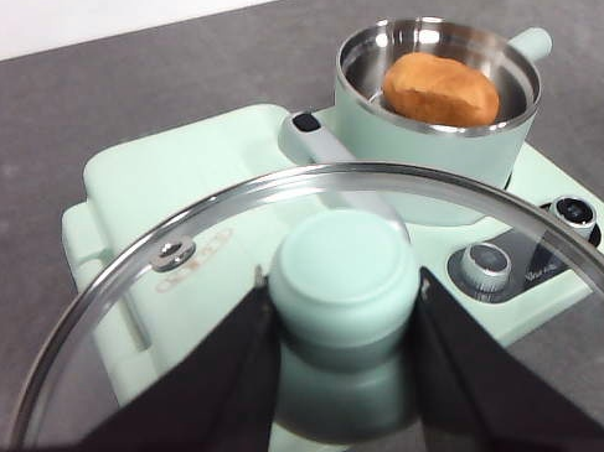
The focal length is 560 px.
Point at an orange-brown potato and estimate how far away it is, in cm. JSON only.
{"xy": [440, 89], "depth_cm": 41.8}
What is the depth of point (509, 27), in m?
0.78
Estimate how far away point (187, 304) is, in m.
0.17
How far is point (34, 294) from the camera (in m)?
0.42
